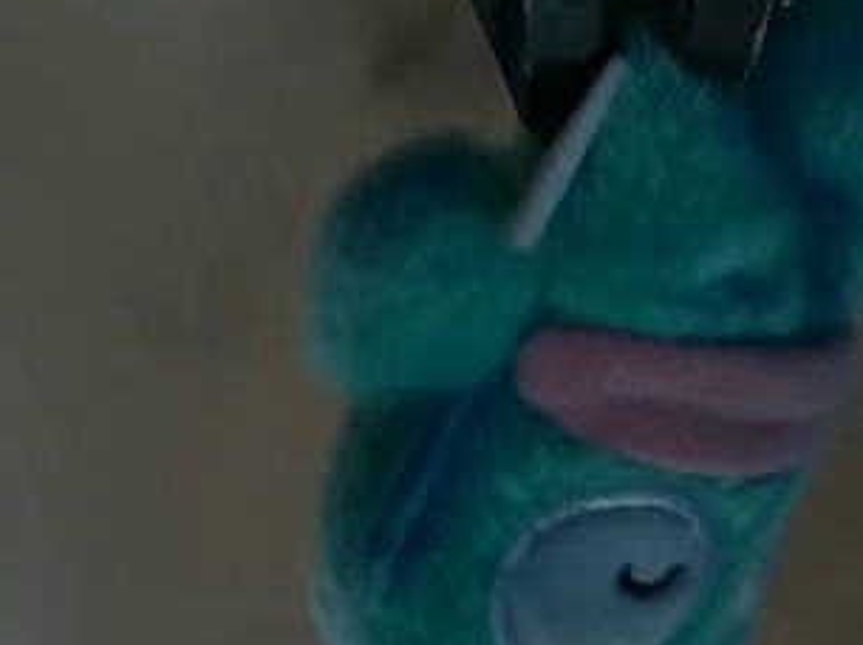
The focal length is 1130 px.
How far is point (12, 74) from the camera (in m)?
0.189
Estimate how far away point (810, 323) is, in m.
0.103
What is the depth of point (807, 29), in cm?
9.3
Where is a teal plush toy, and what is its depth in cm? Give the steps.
Location: (595, 394)
Opposite edges: (318, 302), (815, 455)
Size in the image = sqrt((815 - 318)^2 + (455 - 302)^2) = 520 px
Actual size ≈ 5.1 cm
Depth = focal length * actual size / size in the image = 1130 * 5.1 / 520 = 11.1 cm
